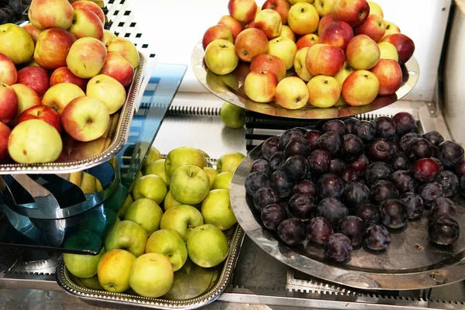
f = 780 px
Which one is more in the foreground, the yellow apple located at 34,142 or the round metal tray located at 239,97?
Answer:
the yellow apple
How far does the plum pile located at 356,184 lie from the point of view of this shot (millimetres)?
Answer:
roughly 1204 mm
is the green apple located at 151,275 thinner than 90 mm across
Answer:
yes
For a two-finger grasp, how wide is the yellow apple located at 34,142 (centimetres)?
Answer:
roughly 7.8 cm
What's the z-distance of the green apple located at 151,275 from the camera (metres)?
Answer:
roughly 1.191 m
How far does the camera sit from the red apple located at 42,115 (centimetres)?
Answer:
roughly 118.8 cm
